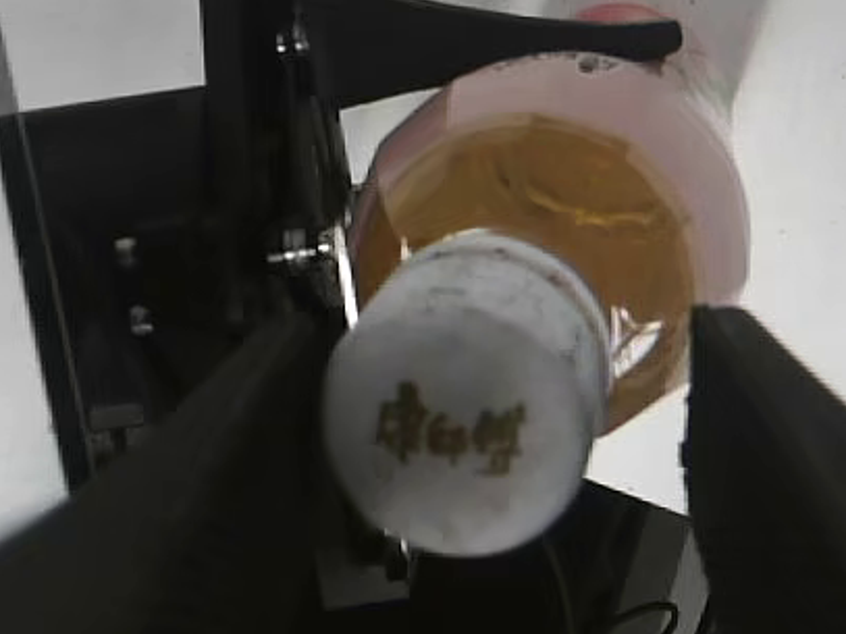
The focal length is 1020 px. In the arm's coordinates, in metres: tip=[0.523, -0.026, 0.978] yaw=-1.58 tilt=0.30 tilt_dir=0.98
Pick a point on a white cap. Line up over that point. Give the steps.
White cap: at (470, 377)
Going straight down, the gripper lands at: (504, 388)
Gap right in the image ≈ 0.003 m
Gap up in the image ≈ 0.013 m
Image right, in the arm's axes = (cos(yaw), sin(yaw)) = (cos(-1.58), sin(-1.58)) = (-0.009, -1.000)
Image up, in the arm's axes = (-sin(yaw), cos(yaw)) = (1.000, -0.009)
Move = gap right × image right + gap up × image up = 0.003 × (-0.009, -1.000) + 0.013 × (1.000, -0.009) = (0.013, -0.003) m
New position = tip + move = (0.523, -0.026) + (0.013, -0.003) = (0.536, -0.029) m
Distance to move = √(0.013² + (-0.003)²) = 0.013 m
Lined up before the move (within 0.02 m)? 0.013 < 0.02, so yes
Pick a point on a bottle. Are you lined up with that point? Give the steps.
Bottle: at (547, 217)
Going straight down, the gripper lands at: (504, 388)
Gap right in the image ≈ 0.003 m
Gap up in the image ≈ 0.016 m
Image right, in the arm's axes = (cos(yaw), sin(yaw)) = (cos(-1.58), sin(-1.58)) = (-0.009, -1.000)
Image up, in the arm's axes = (-sin(yaw), cos(yaw)) = (1.000, -0.009)
Move = gap right × image right + gap up × image up = 0.003 × (-0.009, -1.000) + 0.016 × (1.000, -0.009) = (0.016, -0.003) m
New position = tip + move = (0.523, -0.026) + (0.016, -0.003) = (0.539, -0.029) m
Distance to move = √(0.016² + (-0.003)²) = 0.016 m
Lined up (within 0.02 m)? 0.016 < 0.02, so yes
